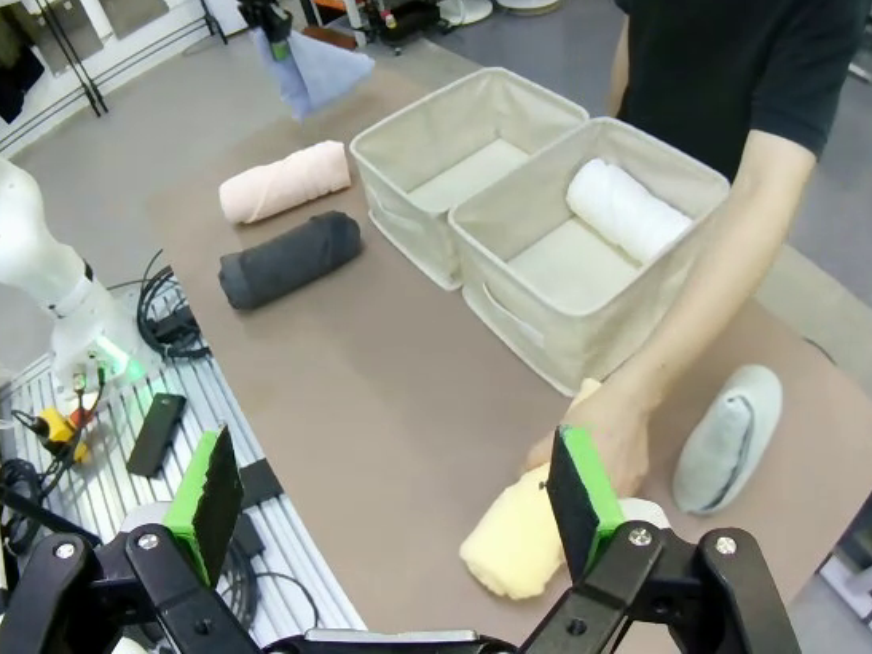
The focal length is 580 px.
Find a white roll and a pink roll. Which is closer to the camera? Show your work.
White roll: at (633, 222), depth ≈ 66.9 cm
Pink roll: at (262, 192), depth ≈ 91.0 cm
Compare the depths: 66.9 < 91.0
Answer: white roll
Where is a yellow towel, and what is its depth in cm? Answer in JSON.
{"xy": [514, 551], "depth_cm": 46.2}
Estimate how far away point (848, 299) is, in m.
1.475
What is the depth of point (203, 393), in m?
0.932
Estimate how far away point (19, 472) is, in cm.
83.7
